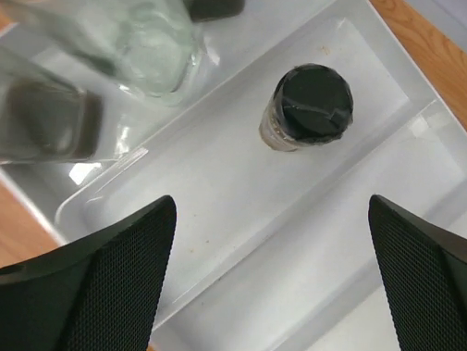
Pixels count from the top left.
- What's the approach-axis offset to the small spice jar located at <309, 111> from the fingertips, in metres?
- roughly 0.050 m
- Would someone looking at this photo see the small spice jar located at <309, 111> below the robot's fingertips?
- no
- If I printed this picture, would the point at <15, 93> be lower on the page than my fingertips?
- no
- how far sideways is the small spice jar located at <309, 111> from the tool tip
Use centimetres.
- right: 1.8 cm
